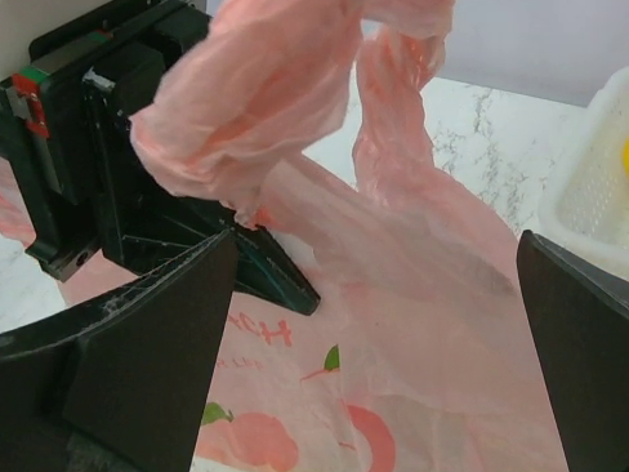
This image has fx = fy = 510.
which way from the gripper is the white lattice basket at (592, 212) in the image, left or right?
right
fingertips short of the white lattice basket at (592, 212) after moving the gripper 0.1 meters forward? True or false?
true
